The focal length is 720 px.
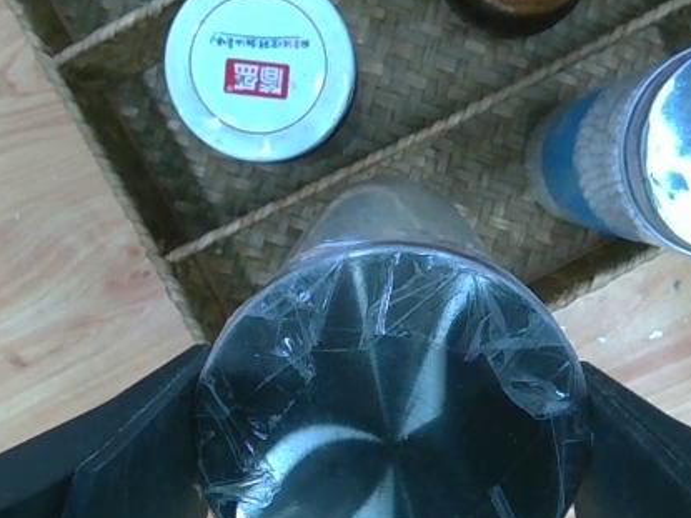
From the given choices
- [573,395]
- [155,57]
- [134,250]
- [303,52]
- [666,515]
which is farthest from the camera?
[134,250]

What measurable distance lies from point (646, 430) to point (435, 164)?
24.1cm

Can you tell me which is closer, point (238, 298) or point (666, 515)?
point (666, 515)

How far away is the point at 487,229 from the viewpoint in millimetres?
334

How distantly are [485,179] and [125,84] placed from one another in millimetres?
169

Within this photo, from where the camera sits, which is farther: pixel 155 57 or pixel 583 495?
pixel 155 57

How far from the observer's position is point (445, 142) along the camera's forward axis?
0.329 metres

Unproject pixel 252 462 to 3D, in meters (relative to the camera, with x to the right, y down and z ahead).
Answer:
(-0.016, 0.035, 0.123)

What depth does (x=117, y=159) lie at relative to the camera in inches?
11.47

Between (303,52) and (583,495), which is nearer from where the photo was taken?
(583,495)

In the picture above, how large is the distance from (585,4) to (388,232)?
0.781 ft

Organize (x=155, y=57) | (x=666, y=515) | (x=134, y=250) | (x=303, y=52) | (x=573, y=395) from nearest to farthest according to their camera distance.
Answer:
(x=666, y=515), (x=573, y=395), (x=303, y=52), (x=155, y=57), (x=134, y=250)

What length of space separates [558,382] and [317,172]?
230 mm

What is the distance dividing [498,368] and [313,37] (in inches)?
5.91

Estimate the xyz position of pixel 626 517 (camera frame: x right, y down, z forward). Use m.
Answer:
(0.042, 0.038, 0.103)

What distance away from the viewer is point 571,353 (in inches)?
4.61

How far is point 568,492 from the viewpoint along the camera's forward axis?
0.394 feet

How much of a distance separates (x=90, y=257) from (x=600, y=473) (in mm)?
282

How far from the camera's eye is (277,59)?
234 millimetres

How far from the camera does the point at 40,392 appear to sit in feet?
1.156

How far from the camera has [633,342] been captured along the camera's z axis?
1.104 feet

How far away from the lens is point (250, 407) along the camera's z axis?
0.398 ft

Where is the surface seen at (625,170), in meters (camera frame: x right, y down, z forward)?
(0.076, -0.024, 0.191)
